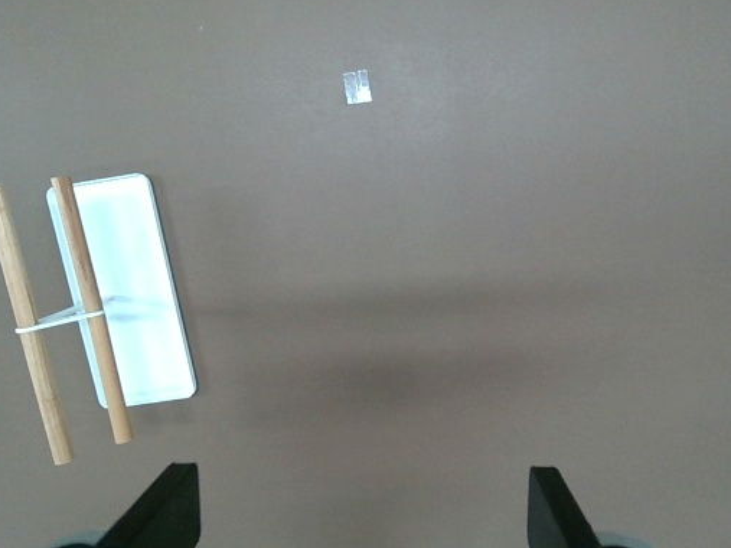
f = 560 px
Find a small pale tape scrap. Give the pixel, then the depth in mm.
Answer: (353, 87), 545mm
what depth is the tray at
Answer: 600mm
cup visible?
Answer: No
